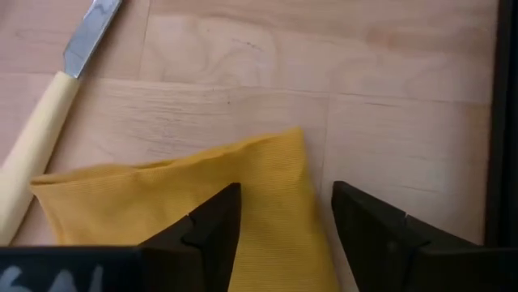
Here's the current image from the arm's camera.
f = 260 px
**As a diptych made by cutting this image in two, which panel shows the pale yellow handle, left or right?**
left

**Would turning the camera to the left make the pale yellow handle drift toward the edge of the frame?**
no

